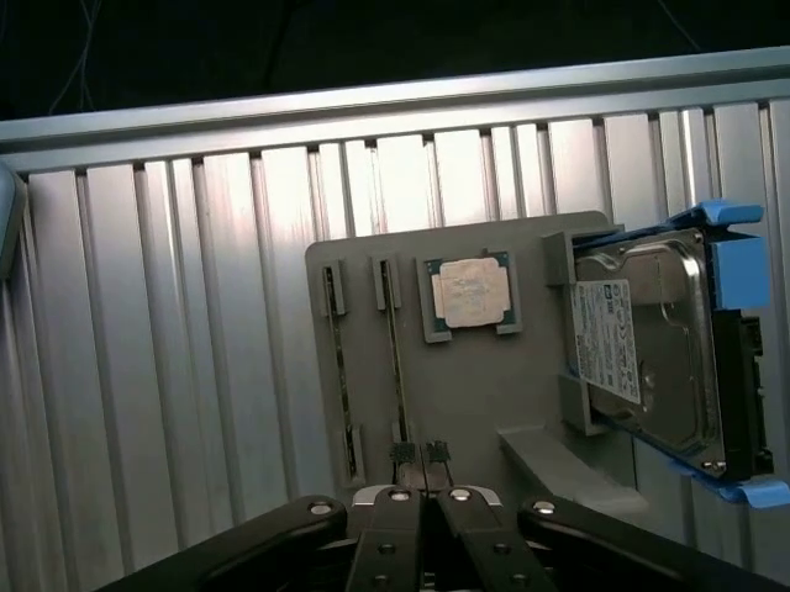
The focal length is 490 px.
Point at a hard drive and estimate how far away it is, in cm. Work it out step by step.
Position in the image: (668, 348)
Edge pixels: (666, 228), (673, 455)
Size in the image = sqrt((673 - 666)^2 + (455 - 228)^2) = 227 px
True size: about 10.0 cm
Depth = focal length * true size / size in the image = 490 * 10.0 / 227 = 21.6 cm
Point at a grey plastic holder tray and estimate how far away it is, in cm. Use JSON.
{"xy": [478, 382], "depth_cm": 32.8}
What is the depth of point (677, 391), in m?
0.204
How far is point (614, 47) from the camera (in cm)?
112.6
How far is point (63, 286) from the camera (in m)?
0.330
